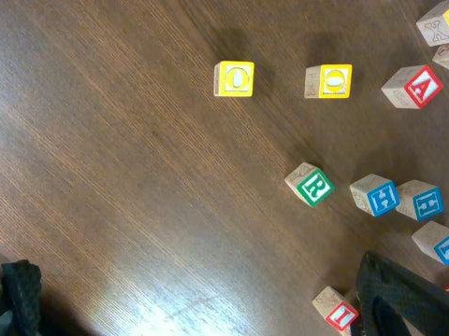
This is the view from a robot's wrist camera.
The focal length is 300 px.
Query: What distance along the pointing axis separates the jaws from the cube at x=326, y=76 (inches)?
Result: Approx. 9in.
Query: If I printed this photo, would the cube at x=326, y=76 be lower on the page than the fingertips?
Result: Nope.
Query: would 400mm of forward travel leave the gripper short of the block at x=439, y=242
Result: Nope.
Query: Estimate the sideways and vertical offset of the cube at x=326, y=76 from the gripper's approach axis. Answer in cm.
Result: Right by 13cm, then up by 3cm.
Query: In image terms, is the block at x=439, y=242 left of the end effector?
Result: Nope.
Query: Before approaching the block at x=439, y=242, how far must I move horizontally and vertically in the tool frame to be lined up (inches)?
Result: Right by 11in, then down by 6in.
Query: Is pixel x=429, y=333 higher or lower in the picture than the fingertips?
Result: Lower.
